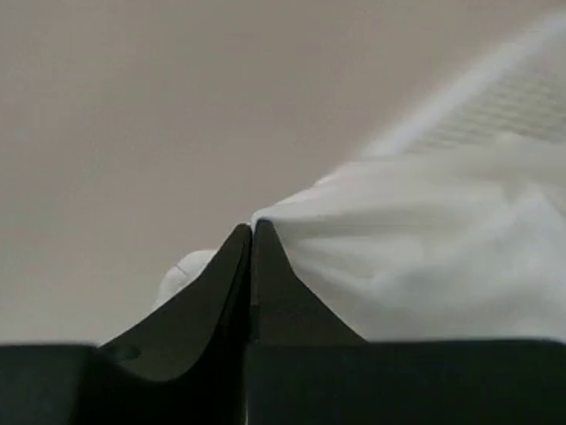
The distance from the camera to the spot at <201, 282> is 10.7 cm.
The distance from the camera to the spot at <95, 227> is 42.3 cm.
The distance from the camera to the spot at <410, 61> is 43.0 cm.
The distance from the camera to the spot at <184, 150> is 40.6 cm.
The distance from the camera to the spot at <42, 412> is 3.3 cm.
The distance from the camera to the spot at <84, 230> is 42.1 cm.
